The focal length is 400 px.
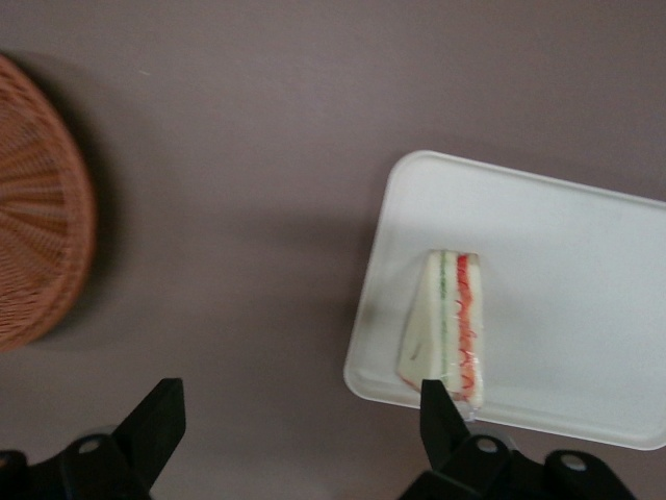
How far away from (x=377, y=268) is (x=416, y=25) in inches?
8.85

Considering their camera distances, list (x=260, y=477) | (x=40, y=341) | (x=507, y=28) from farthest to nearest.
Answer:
(x=260, y=477) → (x=40, y=341) → (x=507, y=28)

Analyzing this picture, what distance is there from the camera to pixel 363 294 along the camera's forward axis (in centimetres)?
41.5

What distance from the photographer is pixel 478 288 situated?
382 millimetres

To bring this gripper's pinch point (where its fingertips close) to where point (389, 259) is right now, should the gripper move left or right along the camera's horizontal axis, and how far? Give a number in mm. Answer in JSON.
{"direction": "right", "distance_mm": 66}

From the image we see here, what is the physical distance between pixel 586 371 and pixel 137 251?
1.609ft

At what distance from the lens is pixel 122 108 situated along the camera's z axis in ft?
1.229

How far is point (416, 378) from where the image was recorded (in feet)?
1.225

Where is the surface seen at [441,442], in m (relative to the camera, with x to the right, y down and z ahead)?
(0.031, 0.055, 0.118)

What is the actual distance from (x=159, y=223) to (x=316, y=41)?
0.229 metres

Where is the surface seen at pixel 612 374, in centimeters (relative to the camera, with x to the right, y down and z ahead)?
(29.9, 12.9, 43.4)

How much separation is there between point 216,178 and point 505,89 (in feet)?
0.924

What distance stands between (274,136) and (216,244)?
121 millimetres

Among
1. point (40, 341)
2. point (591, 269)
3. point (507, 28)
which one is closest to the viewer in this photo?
point (507, 28)

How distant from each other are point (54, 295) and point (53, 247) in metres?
0.051

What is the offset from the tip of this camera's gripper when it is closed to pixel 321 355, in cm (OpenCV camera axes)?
(-0.4, 5.6, 27.3)

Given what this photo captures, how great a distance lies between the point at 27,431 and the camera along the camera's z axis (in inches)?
18.29

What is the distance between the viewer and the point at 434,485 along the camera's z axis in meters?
0.083

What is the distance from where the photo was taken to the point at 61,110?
0.375 meters

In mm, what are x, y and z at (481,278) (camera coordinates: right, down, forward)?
(148, 24, 411)

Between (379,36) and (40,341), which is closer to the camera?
(379,36)

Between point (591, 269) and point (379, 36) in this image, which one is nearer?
point (379, 36)

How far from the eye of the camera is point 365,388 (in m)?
0.441

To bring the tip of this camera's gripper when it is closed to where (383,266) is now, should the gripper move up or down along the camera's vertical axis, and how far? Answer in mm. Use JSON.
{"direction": "up", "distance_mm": 42}

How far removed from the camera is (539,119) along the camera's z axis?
0.372m

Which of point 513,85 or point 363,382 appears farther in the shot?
point 363,382

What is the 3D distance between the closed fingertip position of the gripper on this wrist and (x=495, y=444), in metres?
0.081
